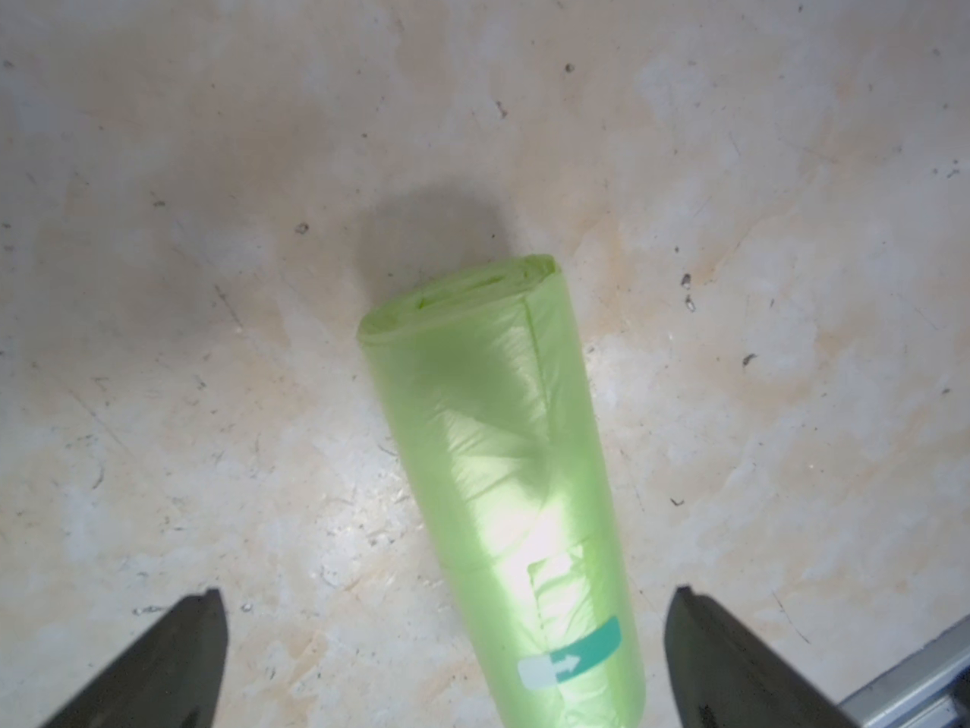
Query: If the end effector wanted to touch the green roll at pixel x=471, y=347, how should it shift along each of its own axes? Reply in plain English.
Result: In gripper coordinates, the offset from the fingertips to the green roll at pixel x=471, y=347 is 0.8 centimetres to the right, 3.6 centimetres up and 3.1 centimetres forward.
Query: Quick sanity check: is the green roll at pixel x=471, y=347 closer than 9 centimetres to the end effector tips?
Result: Yes
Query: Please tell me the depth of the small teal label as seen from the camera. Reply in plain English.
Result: The camera sees the small teal label at a depth of 12.9 centimetres.
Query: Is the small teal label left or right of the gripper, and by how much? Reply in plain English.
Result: The left/right displacement of the small teal label relative to the tool tip is 3.6 centimetres to the right.
